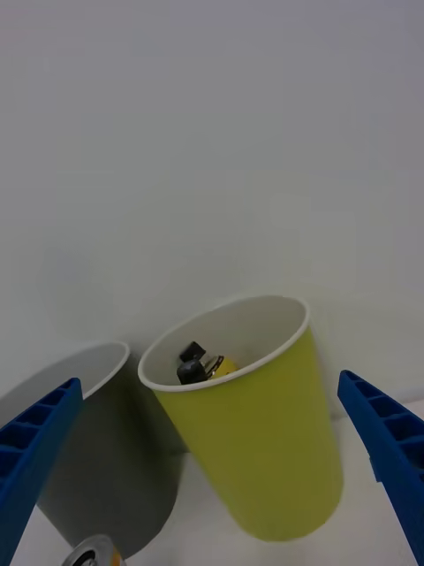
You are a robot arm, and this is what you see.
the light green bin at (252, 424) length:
28 centimeters
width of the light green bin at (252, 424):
16 centimeters
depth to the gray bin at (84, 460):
38 centimeters
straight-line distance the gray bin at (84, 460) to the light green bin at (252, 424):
20 centimeters
